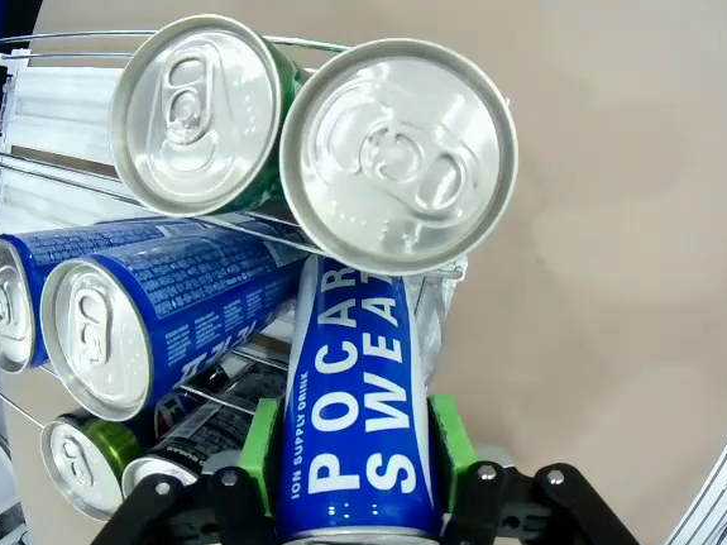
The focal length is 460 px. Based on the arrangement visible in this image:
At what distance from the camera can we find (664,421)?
228 millimetres

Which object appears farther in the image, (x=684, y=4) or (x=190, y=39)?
(x=684, y=4)

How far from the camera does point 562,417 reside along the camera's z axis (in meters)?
0.240

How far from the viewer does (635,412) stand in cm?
23.1

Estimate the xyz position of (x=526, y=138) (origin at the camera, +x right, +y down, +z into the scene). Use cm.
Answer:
(8.4, -7.0, 21.8)

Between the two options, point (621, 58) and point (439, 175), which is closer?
point (439, 175)

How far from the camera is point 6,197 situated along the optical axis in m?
0.289

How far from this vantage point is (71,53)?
0.840ft

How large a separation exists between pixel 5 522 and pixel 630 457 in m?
2.841

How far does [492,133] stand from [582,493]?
3.41 inches

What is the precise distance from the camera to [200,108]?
100mm

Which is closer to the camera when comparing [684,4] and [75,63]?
[684,4]

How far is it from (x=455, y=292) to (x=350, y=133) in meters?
0.159

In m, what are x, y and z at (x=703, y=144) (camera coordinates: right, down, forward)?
(0.189, -0.074, 0.197)

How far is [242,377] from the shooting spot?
224 millimetres

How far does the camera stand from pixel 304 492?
0.103 metres

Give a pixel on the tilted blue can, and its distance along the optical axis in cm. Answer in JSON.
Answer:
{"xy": [357, 401], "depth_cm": 12.0}

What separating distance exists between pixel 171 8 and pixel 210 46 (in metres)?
0.198
